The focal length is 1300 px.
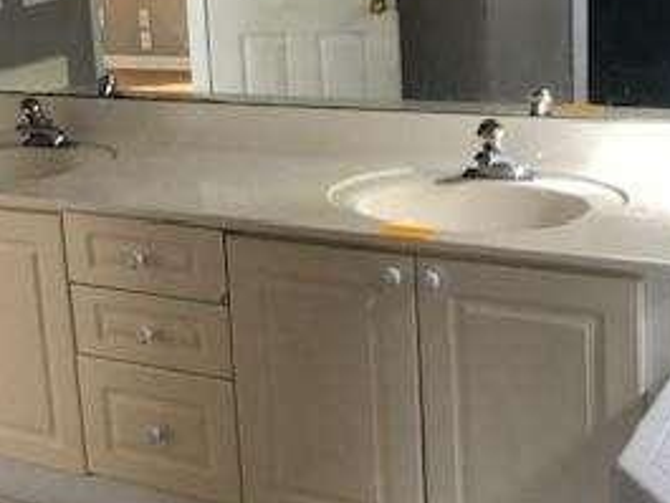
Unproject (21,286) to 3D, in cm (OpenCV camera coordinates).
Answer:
(-65, 7, 267)

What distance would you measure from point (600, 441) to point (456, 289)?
0.33m

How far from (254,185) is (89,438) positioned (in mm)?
633

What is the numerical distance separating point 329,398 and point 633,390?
55 centimetres

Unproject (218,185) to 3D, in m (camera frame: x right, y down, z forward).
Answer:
(-0.23, -0.13, 2.59)

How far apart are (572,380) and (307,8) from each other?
1.04 meters

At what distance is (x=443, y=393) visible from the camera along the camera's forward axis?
2.31 metres

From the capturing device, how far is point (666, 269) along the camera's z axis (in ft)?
6.72

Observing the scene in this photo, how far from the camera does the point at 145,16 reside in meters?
2.98

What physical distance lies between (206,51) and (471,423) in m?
1.09

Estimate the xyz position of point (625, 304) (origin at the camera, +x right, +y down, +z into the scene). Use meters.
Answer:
(0.45, 0.08, 2.11)

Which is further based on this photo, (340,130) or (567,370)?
(340,130)

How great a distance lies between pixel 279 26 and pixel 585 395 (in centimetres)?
109

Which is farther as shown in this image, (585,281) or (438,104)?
(438,104)

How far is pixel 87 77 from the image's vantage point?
10.2 feet

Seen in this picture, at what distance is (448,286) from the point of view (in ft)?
7.34

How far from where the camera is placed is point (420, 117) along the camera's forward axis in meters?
2.72

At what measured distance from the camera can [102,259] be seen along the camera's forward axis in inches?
100

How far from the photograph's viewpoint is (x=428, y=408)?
233 centimetres

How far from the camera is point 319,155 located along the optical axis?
2.82m

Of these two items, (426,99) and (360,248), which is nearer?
(360,248)
